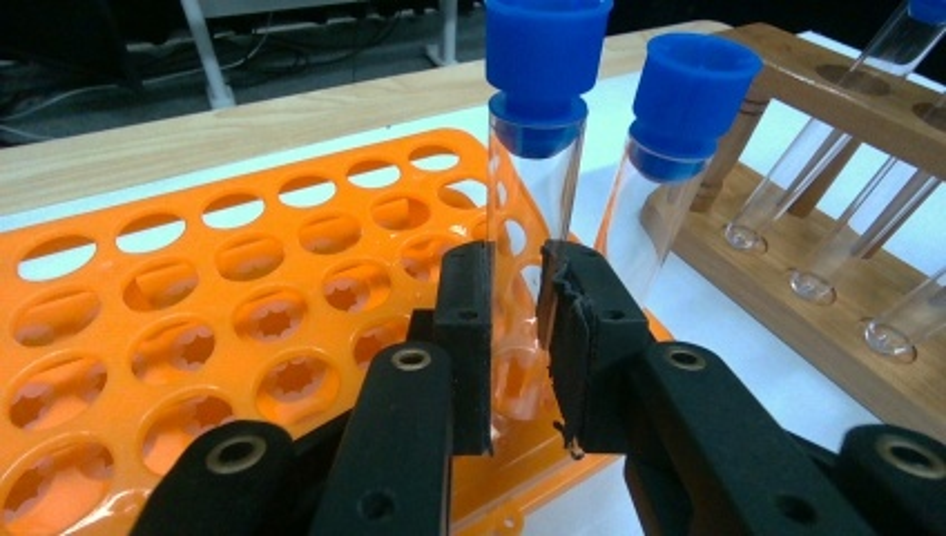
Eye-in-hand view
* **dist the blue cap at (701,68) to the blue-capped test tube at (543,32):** 3.1 cm
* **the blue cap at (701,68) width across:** 1.5 cm
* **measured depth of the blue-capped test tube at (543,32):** 5.3 cm
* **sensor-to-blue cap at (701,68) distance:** 7.0 cm
